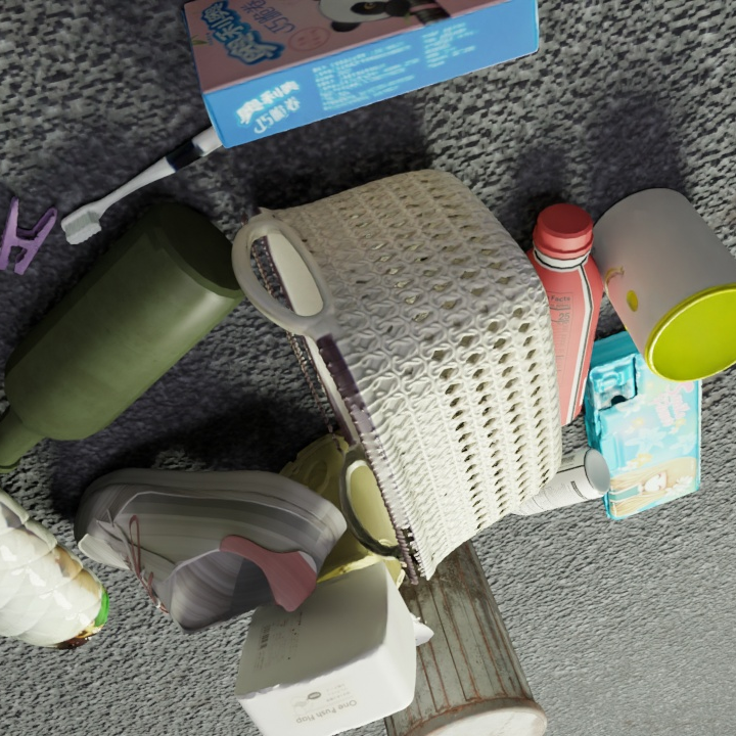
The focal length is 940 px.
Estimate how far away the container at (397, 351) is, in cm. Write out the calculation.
Edge pixels: (327, 196), (520, 507)
Real span ≈ 22.1 cm
Apparent span = √((520 - 327)² + (507 - 196)²) = 366 px
Distance = focal length · real span / apparent span = 940 · 22.1 / 366 = 56.8 cm
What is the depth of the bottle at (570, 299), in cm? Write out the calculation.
Edge pixels: (546, 207), (580, 413)
Real span ≈ 14.4 cm
Apparent span = √((580 - 546)² + (413 - 207)²) = 209 px
Distance = focal length · real span / apparent span = 940 · 14.4 / 209 = 64.8 cm
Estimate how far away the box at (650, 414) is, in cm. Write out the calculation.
Edge pixels: (623, 331), (623, 519)
Real span ≈ 15.9 cm
Apparent span = 519 - 331 = 188 px
Distance = focal length · real span / apparent span = 940 · 15.9 / 188 = 79.5 cm
